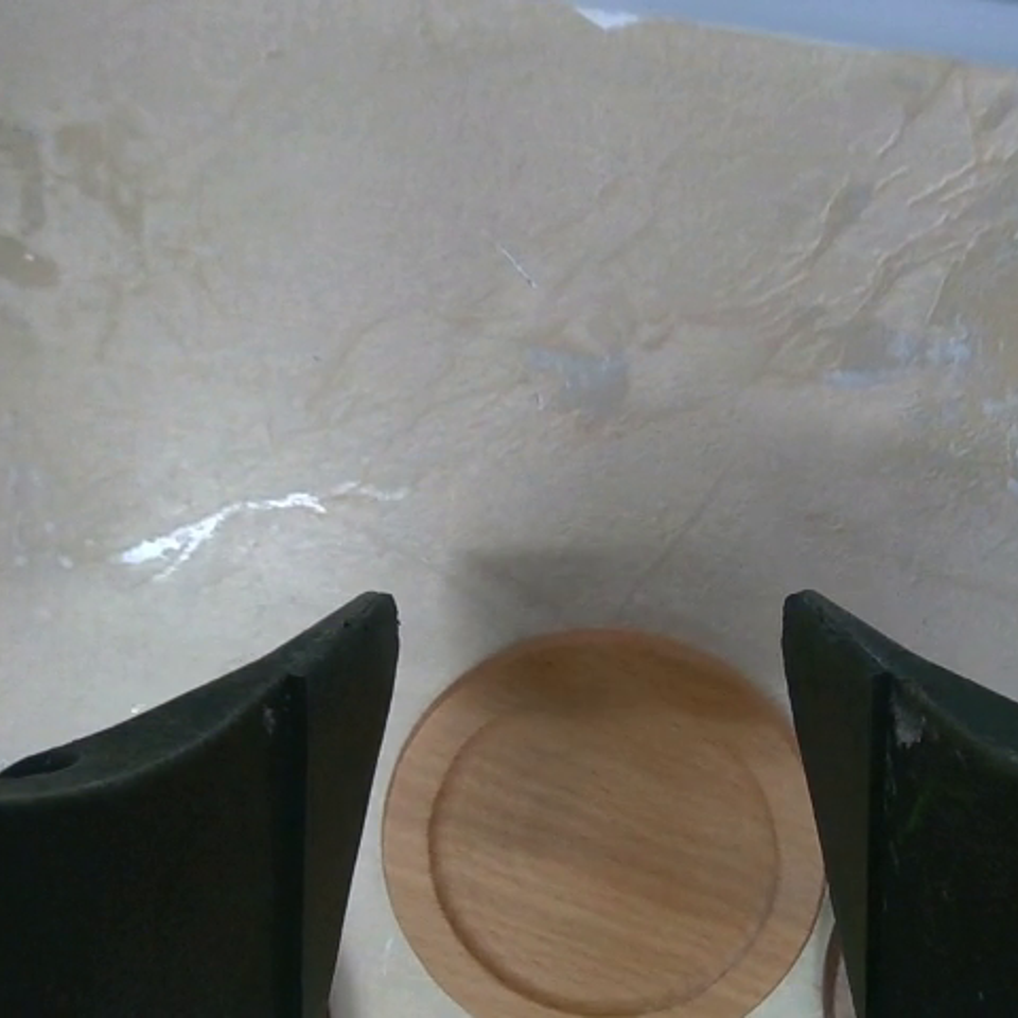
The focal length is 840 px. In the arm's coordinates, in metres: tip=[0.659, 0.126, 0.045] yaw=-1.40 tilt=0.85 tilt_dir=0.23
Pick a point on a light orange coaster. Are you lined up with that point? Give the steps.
Light orange coaster: at (603, 849)
Spot straight below the gripper: (595, 594)
Offset right in the image ≈ 0.001 m
Offset up in the image ≈ -0.051 m
Image right, in the arm's axes = (cos(yaw), sin(yaw)) = (cos(-1.40), sin(-1.40)) = (0.170, -0.985)
Image up, in the arm's axes = (-sin(yaw), cos(yaw)) = (0.985, 0.170)
Move = offset right × image right + offset up × image up = 0.001 × (0.170, -0.985) + (-0.051) × (0.985, 0.170) = (-0.050, -0.010) m
New position = tip + move = (0.659, 0.126) + (-0.050, -0.010) = (0.609, 0.116) m
Distance to move = √((-0.050)² + (-0.010)²) = 0.051 m
Lined up (within 0.02 m)? 0.051 ≥ 0.02, so no
